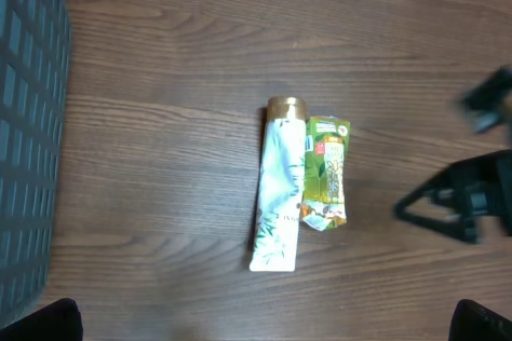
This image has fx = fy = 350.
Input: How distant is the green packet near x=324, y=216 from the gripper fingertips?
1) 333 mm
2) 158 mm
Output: 1
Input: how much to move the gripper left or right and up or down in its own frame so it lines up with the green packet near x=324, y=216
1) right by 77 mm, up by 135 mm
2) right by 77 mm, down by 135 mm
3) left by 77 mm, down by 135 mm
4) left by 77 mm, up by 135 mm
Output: 2
